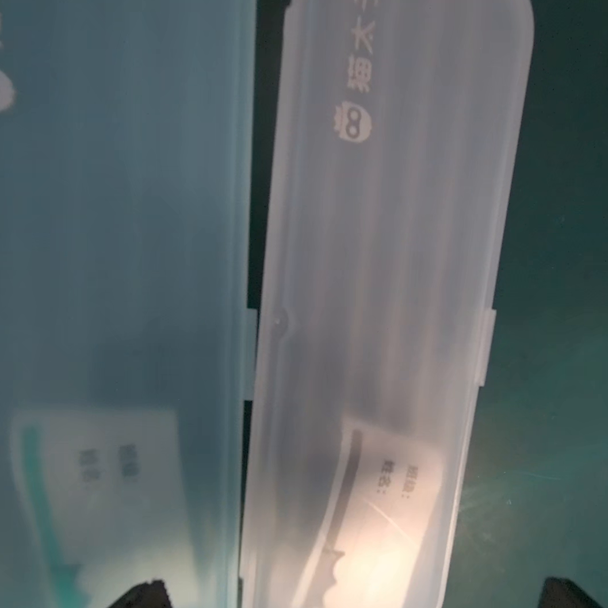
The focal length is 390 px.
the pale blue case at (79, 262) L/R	Left
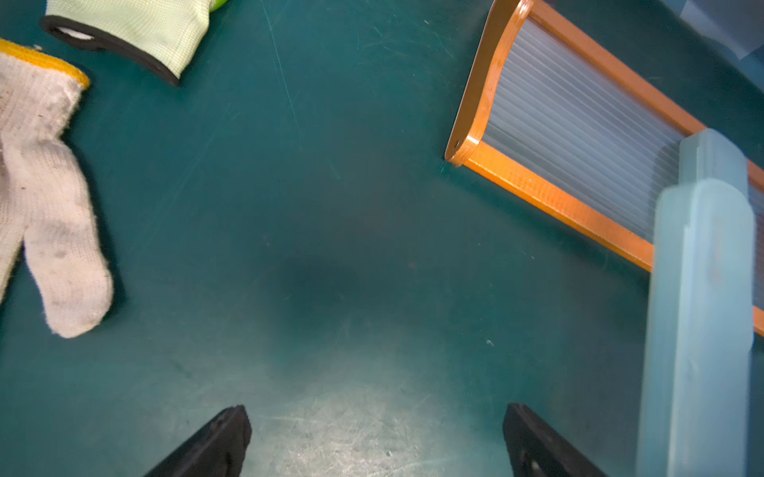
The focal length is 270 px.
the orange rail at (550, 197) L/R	Right
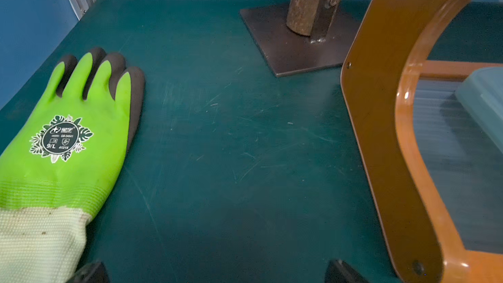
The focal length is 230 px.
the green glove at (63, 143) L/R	Left
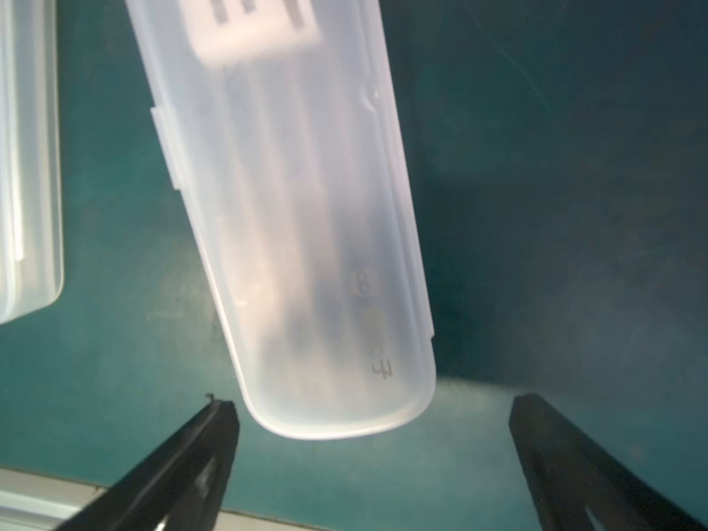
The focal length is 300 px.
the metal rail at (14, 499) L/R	Left
